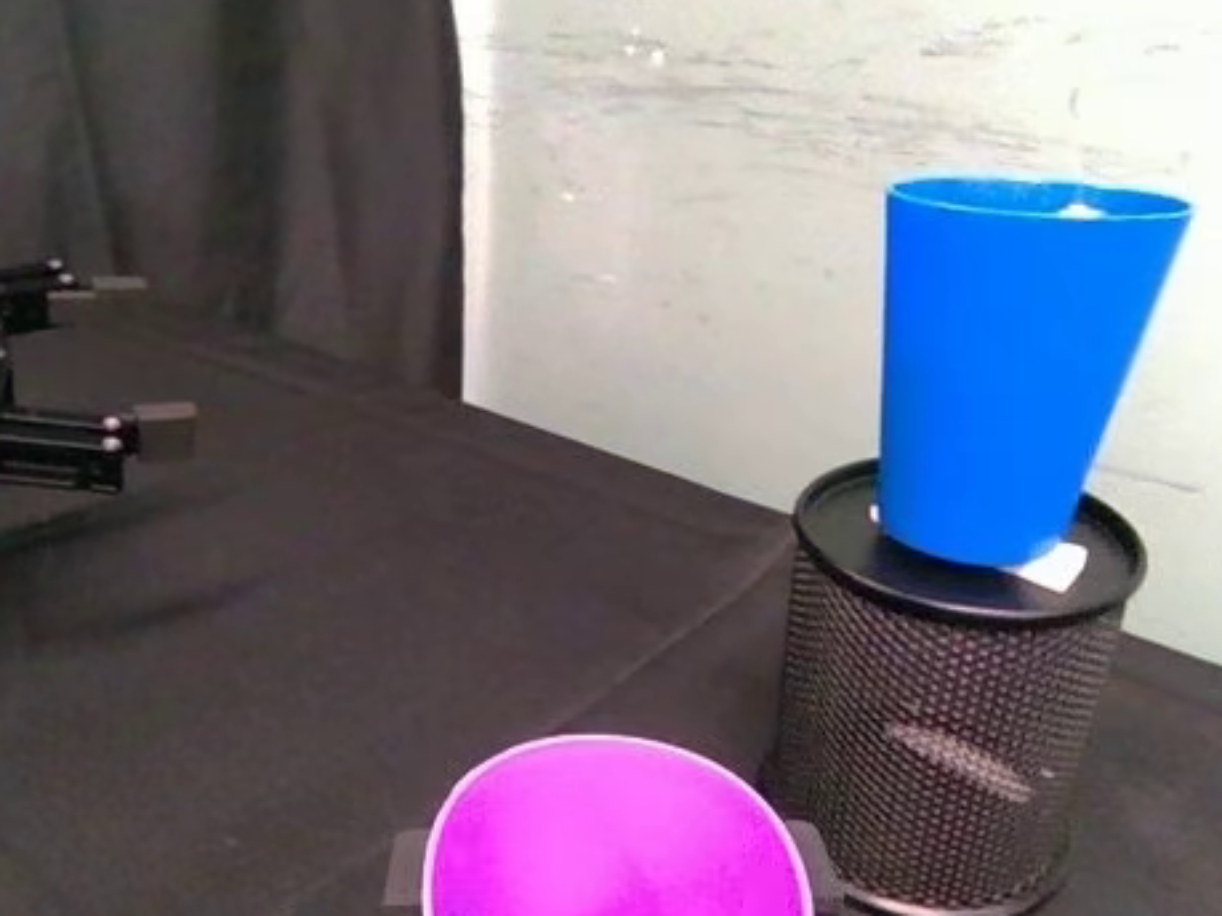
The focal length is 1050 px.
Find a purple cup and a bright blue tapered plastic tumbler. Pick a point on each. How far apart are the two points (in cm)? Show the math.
Purple cup: pixel (616, 890), depth: about 16.9 cm
Bright blue tapered plastic tumbler: pixel (1023, 286), depth: about 21.0 cm
Gap in the image plane: about 13.7 cm
Depth gap = 21.0 - 16.9 = 4.1 cm
Total distance = sqrt(gap in the image plane^2 + depth gap^2) = sqrt(13.7^2 + 4.1^2) = 14.3 cm
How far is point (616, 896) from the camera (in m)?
0.169
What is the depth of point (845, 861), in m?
0.280
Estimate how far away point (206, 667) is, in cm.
38.1
